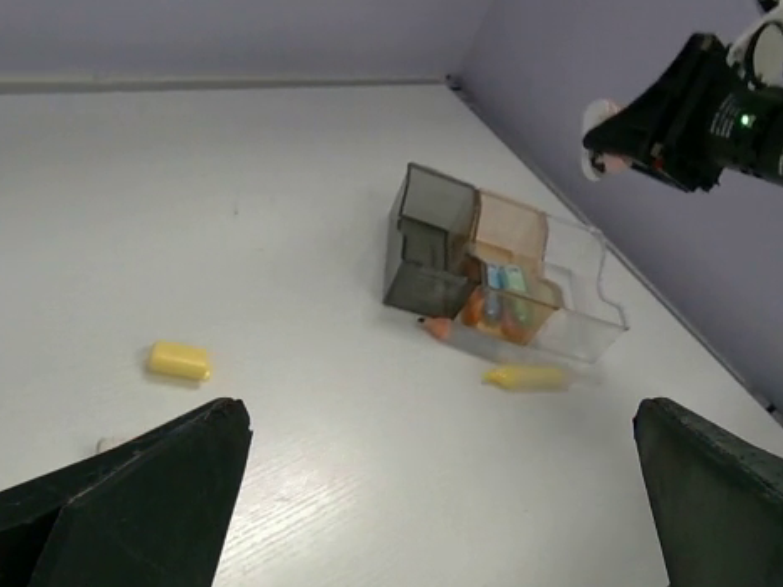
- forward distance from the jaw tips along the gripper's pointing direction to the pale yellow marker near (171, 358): 8.1 inches
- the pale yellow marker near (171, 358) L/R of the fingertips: left
